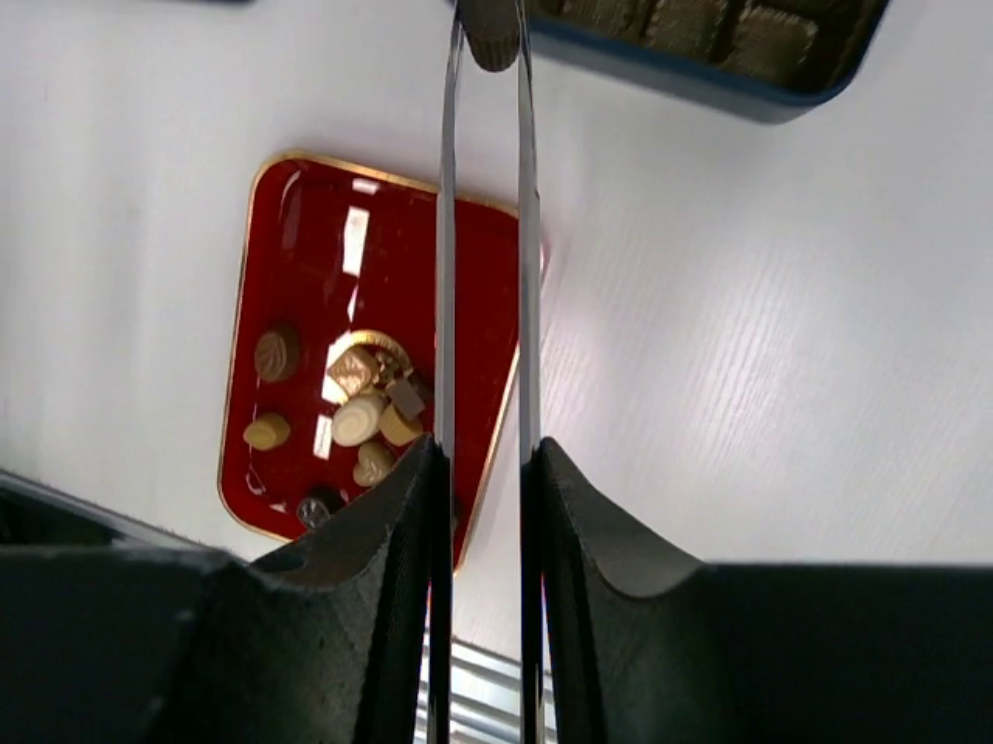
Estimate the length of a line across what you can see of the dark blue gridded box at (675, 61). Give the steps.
Real size ~ 12.8 cm
Edges: (565, 61), (861, 61)
Apparent size = 861 - 565 = 296 px
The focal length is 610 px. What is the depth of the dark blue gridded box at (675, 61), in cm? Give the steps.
Depth = focal length * real size / apparent size = 610 * 12.8 / 296 = 26.4 cm
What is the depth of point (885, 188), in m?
0.293
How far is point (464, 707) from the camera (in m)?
0.425
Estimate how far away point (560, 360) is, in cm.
34.6
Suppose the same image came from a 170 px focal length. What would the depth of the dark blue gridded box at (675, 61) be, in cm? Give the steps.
Depth = focal length * real size / apparent size = 170 * 12.8 / 296 = 7.4 cm
